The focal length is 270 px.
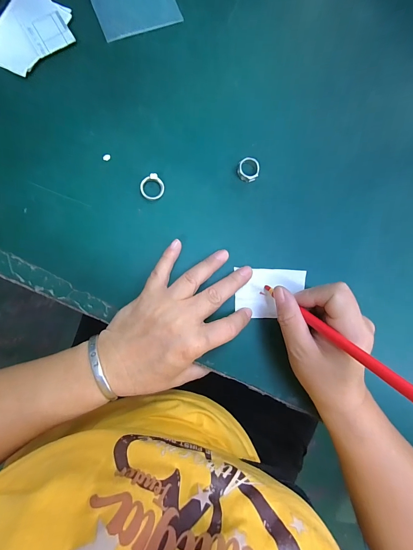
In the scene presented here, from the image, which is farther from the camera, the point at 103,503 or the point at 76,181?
the point at 76,181

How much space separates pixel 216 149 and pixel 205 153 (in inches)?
0.51

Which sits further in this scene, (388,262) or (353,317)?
(388,262)

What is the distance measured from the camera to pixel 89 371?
0.22 m

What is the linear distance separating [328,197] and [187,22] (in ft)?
0.74

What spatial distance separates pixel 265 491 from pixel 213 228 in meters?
0.23

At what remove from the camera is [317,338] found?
0.740 feet

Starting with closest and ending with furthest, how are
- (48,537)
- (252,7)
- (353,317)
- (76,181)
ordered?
1. (48,537)
2. (353,317)
3. (76,181)
4. (252,7)

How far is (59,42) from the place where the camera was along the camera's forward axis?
9.96 inches

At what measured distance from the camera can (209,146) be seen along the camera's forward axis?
0.902 feet

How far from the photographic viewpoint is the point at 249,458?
13.17 inches

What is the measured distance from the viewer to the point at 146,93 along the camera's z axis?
268 millimetres

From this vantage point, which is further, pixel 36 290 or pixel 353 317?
pixel 36 290

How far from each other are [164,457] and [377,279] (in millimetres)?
269

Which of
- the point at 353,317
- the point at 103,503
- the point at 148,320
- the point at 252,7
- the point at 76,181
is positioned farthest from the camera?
the point at 252,7

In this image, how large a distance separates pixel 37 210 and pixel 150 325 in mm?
154

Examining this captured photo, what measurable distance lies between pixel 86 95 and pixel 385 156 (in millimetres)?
320

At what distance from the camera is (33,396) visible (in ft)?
0.69

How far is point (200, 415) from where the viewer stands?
0.33 m

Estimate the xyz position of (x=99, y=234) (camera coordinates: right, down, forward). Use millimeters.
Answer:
(-104, -39, 264)

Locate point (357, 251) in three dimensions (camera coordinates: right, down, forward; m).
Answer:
(0.164, -0.026, 0.296)

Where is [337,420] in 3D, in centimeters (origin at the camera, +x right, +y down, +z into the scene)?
(11.0, 12.3, 22.9)

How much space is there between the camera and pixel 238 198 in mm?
280
